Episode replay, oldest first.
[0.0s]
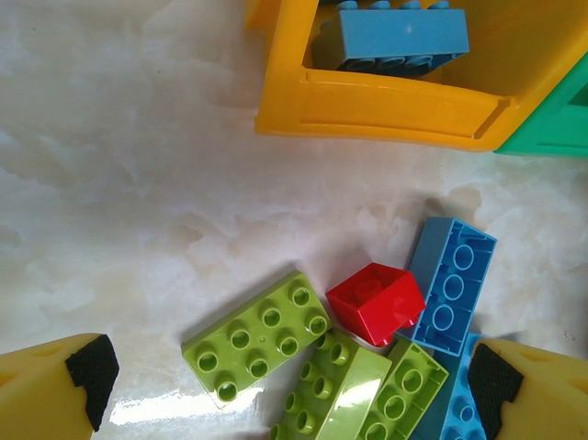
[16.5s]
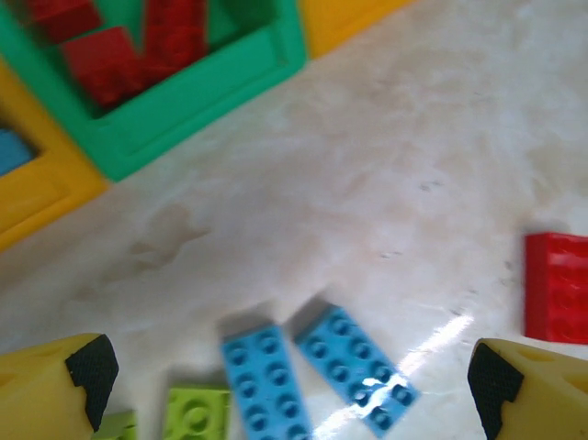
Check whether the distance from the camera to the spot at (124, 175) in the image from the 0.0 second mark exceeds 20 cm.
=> No.
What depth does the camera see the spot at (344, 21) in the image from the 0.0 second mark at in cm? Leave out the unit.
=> 14.3
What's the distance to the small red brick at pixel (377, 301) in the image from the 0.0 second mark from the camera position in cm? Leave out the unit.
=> 15.5
